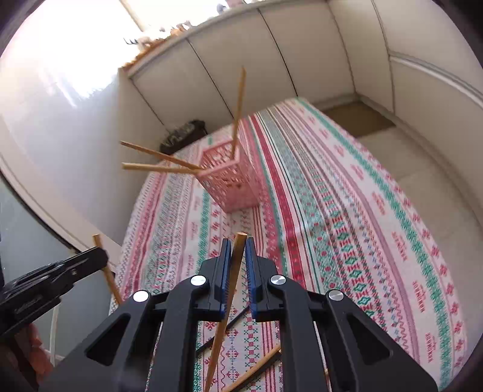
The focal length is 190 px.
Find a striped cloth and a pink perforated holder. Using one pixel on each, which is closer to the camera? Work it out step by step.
Striped cloth: at (332, 219), depth ≈ 22.1 cm
Pink perforated holder: at (232, 183), depth ≈ 26.5 cm
Depths: 22.1 < 26.5
Closer: striped cloth
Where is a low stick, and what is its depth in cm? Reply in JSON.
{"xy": [96, 241], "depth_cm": 9.9}
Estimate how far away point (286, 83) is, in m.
0.852
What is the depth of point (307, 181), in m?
0.282
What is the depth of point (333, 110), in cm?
93.1
